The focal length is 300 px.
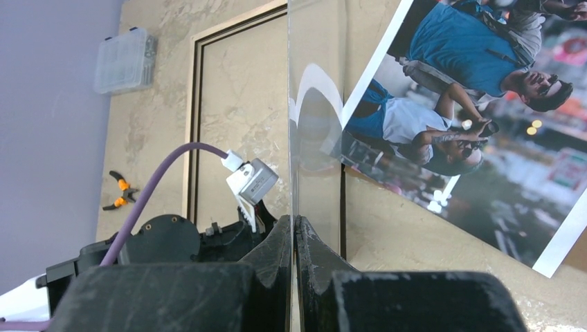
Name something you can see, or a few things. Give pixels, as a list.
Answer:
- clear pane (315, 104)

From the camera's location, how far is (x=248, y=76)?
1.828 ft

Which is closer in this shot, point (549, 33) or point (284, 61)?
point (549, 33)

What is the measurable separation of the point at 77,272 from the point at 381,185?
35.9cm

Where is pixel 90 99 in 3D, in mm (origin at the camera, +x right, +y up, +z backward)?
(-552, 188, -786)

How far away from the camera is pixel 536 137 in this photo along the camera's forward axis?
0.322 metres

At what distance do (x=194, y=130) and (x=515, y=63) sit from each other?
54.2 centimetres

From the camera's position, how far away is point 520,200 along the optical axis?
0.324 metres

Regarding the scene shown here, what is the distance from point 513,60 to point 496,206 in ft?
0.550

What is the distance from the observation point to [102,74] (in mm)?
766

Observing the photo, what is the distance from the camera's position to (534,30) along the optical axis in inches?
13.05

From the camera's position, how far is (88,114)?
30.79 inches

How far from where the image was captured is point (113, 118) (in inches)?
31.50

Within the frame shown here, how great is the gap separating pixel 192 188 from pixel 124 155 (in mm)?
279

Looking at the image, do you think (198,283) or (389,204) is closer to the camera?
(198,283)

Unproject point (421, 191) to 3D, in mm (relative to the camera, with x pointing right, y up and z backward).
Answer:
(155, -26, -377)

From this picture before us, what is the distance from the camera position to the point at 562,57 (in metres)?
0.317

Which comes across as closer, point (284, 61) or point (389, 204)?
point (389, 204)
